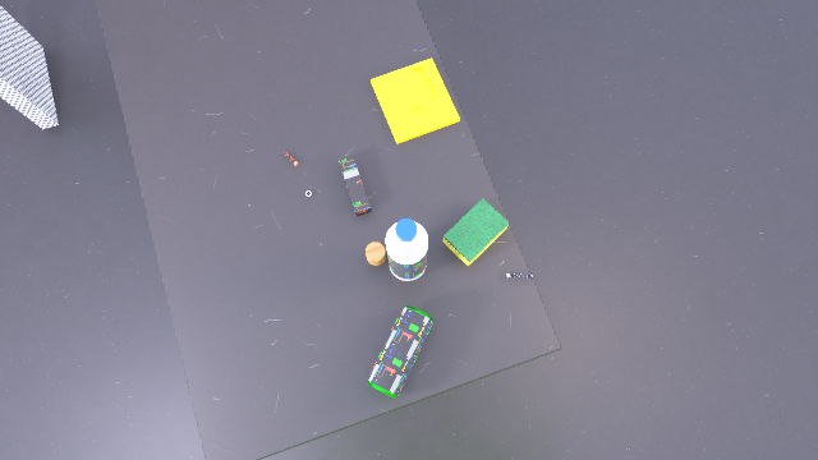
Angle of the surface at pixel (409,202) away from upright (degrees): 90 deg
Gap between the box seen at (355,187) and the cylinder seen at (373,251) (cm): 5.9 centimeters
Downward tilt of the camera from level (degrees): 73 deg
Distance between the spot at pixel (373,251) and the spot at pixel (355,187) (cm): 11.8 centimeters
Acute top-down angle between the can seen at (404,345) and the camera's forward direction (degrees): 28 deg
